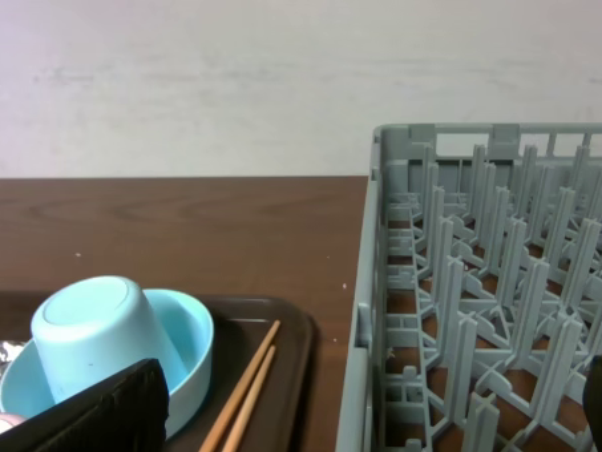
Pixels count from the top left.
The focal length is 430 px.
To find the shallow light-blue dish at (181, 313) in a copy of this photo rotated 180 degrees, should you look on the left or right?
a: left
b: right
b
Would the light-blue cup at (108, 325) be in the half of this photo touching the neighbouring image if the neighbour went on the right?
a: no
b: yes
a
